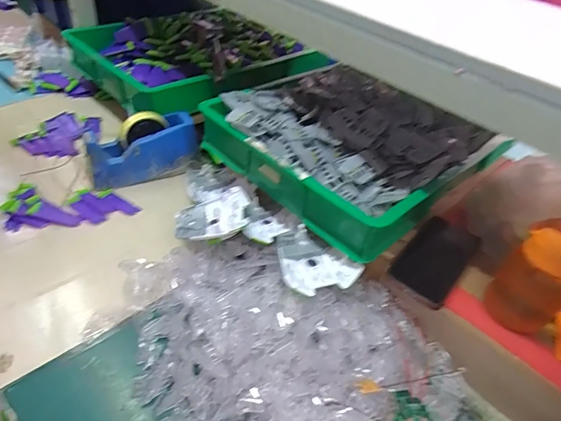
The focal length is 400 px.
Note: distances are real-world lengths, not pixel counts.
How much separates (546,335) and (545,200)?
169 mm

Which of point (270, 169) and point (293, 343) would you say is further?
point (270, 169)

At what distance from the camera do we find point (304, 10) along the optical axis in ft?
1.611

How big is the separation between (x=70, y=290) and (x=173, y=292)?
143 mm

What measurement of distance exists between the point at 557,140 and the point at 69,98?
966 millimetres

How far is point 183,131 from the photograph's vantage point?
2.411 ft

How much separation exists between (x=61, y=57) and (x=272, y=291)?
2.874 feet

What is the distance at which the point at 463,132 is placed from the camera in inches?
26.36

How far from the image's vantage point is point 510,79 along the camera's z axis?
0.371m

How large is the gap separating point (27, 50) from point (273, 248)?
0.910 meters

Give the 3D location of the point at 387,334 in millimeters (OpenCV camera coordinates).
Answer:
(130, 150, 490)

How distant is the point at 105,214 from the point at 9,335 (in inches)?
9.08

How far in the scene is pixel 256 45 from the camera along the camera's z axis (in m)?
0.930

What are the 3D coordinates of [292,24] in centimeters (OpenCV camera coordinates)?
(1.5, -24.8, 52.6)

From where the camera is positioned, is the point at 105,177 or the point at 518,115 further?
the point at 105,177

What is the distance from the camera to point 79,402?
0.450 meters

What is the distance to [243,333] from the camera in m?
0.482

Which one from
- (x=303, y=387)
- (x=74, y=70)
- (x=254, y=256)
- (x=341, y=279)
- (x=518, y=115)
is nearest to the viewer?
(x=518, y=115)

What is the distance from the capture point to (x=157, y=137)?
71.0cm

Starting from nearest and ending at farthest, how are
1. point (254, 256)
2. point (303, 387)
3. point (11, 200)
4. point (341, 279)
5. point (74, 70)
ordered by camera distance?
point (303, 387) < point (341, 279) < point (254, 256) < point (11, 200) < point (74, 70)

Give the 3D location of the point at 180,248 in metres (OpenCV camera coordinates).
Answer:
(-0.153, 0.058, 0.609)

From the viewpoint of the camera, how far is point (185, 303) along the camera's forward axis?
1.703ft

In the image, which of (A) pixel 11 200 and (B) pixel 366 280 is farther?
(A) pixel 11 200
